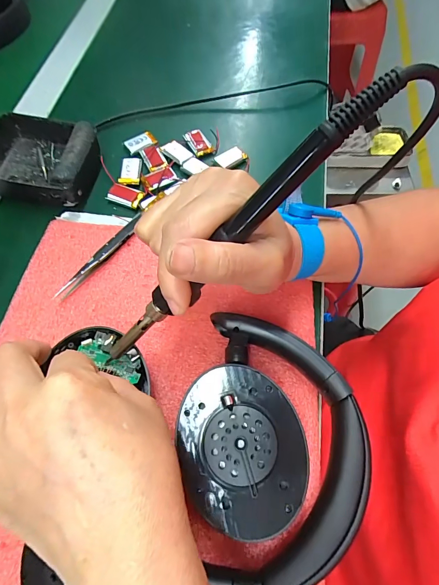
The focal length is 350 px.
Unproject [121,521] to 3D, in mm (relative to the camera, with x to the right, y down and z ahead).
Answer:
(-36, 85, 129)

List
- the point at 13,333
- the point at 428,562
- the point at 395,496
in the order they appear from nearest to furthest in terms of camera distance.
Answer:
the point at 428,562
the point at 395,496
the point at 13,333

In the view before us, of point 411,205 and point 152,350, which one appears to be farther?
point 411,205

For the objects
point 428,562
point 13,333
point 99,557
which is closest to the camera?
point 99,557

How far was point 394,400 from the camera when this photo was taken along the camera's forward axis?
0.813 ft

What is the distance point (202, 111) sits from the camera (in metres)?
0.395

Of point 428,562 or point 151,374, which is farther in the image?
point 151,374

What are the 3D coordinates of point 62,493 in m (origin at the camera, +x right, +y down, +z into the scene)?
(-0.060, 0.077, 0.132)

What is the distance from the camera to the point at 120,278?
0.907 feet

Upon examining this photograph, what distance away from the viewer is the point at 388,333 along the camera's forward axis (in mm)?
302

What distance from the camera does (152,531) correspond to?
0.129 metres

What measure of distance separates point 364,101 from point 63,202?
0.262 metres

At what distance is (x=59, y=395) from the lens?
141mm

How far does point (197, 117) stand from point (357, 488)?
1.254ft

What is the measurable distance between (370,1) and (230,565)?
1.569 meters

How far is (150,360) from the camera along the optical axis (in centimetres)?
24.7

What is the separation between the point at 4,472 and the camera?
0.137m

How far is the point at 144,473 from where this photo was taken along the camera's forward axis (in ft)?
0.455

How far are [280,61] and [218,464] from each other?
47.0cm

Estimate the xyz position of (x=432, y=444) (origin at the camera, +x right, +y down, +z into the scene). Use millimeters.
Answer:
(117, 83, 190)

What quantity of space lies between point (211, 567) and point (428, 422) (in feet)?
0.471

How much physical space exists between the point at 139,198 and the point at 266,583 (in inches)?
11.45

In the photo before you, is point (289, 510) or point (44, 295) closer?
point (289, 510)
